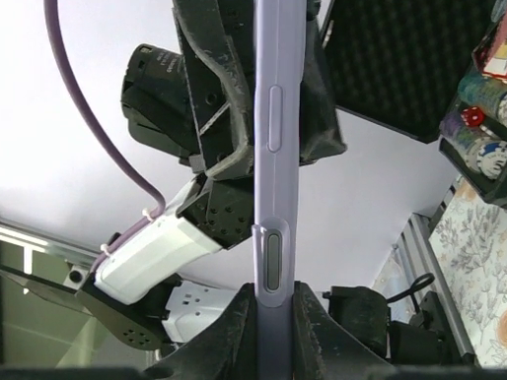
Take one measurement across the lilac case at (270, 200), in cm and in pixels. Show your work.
Physical span ≈ 1.2 cm
Opposite edges: (255, 200), (297, 201)
Span in the image = √((297 - 255)² + (201 - 200)²) = 42 px
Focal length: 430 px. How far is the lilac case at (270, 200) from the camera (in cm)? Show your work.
Depth = focal length × physical span / span in the image = 430 × 1.2 / 42 = 12.3 cm
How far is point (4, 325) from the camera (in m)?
3.210
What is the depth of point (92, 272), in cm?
48.4
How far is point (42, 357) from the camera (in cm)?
334.9
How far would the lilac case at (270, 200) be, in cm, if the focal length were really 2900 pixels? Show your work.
Depth = focal length × physical span / span in the image = 2900 × 1.2 / 42 = 82.9 cm
